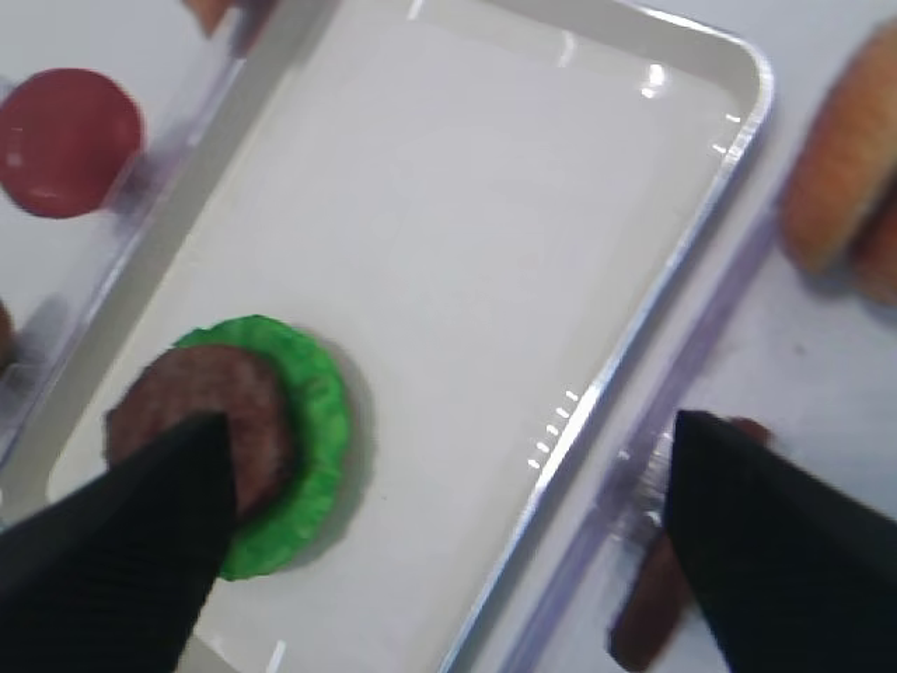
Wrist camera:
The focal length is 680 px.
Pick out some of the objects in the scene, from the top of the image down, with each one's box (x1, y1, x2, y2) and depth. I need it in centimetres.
1. white tray: [48, 0, 771, 673]; 32.9 cm
2. white tray: [0, 0, 266, 467]; 40.8 cm
3. brown bread bun: [781, 20, 897, 272]; 20.1 cm
4. brown bread bun: [0, 301, 14, 373]; 38.6 cm
5. brown burger patty: [105, 345, 296, 523]; 31.3 cm
6. dark red sausage: [608, 418, 772, 673]; 19.6 cm

